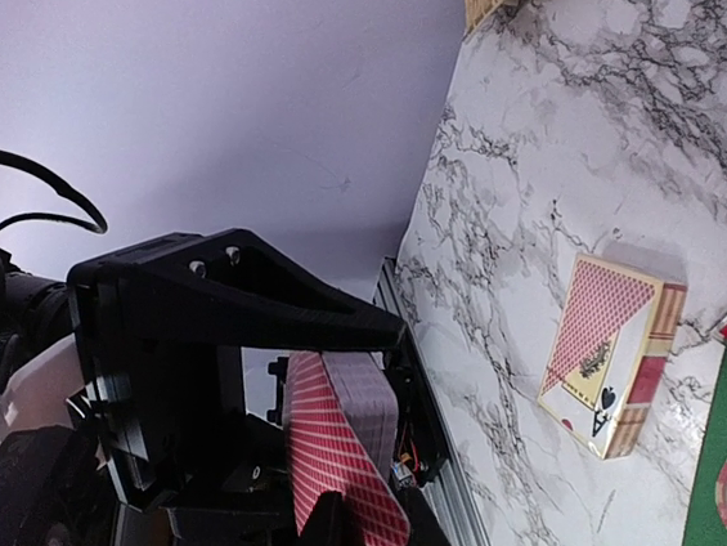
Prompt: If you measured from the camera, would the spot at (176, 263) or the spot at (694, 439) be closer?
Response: The spot at (176, 263)

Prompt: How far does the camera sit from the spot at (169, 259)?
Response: Approx. 122 millimetres

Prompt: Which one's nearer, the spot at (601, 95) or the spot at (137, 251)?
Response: The spot at (137, 251)

